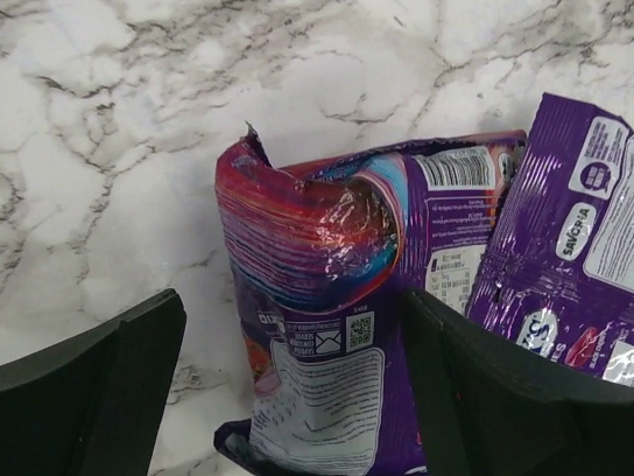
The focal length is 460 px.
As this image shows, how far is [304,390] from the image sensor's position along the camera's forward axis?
0.489 feet

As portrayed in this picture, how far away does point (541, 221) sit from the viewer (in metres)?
0.173

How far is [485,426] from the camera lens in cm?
8.0

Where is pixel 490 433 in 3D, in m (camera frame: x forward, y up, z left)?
(0.078, -0.034, -0.030)

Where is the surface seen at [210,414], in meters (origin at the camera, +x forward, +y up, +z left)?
(0.193, -0.075, 0.046)

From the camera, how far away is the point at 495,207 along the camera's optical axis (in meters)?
0.174

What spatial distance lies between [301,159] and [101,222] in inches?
3.34

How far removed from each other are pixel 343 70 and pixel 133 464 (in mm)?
159

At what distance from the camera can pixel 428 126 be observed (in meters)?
0.196

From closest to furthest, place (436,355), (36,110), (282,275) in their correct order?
(436,355) → (282,275) → (36,110)

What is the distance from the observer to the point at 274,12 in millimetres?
185

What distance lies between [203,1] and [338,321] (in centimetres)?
13.7

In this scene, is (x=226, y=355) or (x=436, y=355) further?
(x=226, y=355)

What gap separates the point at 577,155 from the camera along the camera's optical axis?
0.172 metres

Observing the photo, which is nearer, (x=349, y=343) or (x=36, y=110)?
(x=349, y=343)

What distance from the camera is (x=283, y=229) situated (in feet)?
0.463

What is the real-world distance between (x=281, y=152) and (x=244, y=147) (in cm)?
3.6

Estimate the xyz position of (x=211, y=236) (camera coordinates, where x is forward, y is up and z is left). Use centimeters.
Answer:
(18.8, 0.1, 4.4)

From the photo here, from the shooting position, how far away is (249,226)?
0.478ft

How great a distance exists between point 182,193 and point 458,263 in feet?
0.366

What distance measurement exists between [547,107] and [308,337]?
126 millimetres

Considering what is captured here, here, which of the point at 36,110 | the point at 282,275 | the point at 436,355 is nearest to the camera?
the point at 436,355

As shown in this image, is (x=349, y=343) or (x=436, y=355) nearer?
(x=436, y=355)
